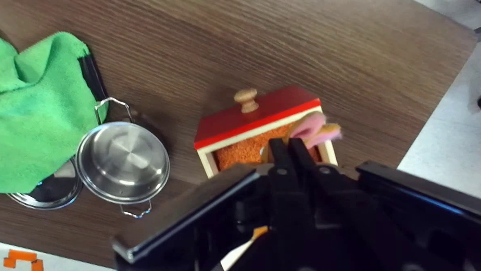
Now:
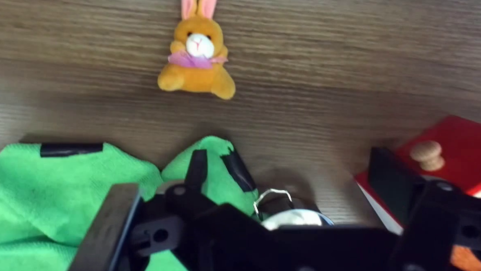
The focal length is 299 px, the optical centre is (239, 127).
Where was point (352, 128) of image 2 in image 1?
[203, 69]
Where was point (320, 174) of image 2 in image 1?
[170, 105]
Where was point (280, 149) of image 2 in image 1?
[135, 69]
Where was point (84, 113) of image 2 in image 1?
out of view
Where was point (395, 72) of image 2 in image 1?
[246, 27]
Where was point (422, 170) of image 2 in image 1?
[240, 112]
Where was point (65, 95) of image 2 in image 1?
out of view
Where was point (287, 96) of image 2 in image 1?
[147, 19]
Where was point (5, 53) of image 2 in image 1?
out of view
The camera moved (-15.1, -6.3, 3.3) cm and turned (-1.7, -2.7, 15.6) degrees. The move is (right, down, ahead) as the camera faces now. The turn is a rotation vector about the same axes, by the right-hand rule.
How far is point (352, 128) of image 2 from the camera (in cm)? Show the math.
In image 1: (203, 69)
Lens distortion: small
With the camera's turn undone = (203, 69) rotated by (1.7, 2.7, -15.6) degrees = (201, 70)
Shift in x = 201 - 352 = -151 px
Pixels from centre = 201 - 239 = -38 px
Depth = (focal length * move right - pixels from centre * move ahead) / shift = (299 * (-15.1) - (-38) * 3.3) / (-151) = (-4514.9 - (-125.4)) / (-151) = -4389.5 / (-151) = 29.1 cm
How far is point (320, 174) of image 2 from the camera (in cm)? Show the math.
In image 1: (170, 105)
Lens distortion: small
With the camera's turn undone = (170, 105) rotated by (1.7, 2.7, -15.6) degrees = (180, 114)
Shift in x = 180 - 320 = -140 px
Pixels from centre = 180 - 239 = -59 px
Depth = (focal length * move right - pixels from centre * move ahead) / shift = (299 * (-15.1) - (-59) * 3.3) / (-140) = (-4514.9 - (-194.7)) / (-140) = -4320.2 / (-140) = 30.9 cm
